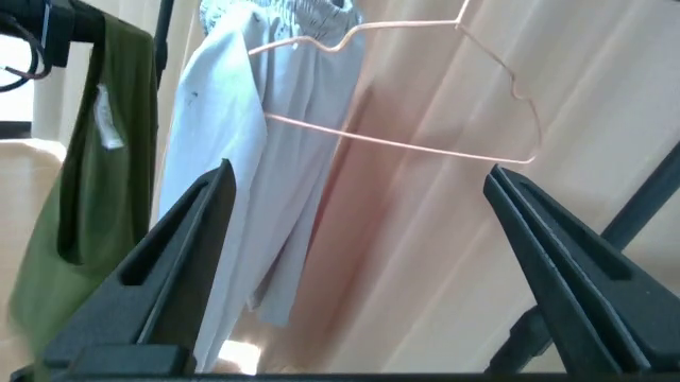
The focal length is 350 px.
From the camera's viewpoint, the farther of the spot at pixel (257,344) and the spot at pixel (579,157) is the spot at pixel (257,344).
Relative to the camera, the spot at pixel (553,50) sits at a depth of 46 cm.
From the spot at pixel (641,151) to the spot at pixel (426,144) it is 27 cm.
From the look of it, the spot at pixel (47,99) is 106 cm from the camera.
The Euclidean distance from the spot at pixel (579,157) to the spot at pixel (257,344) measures 81 cm.
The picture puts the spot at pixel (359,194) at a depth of 64 cm.
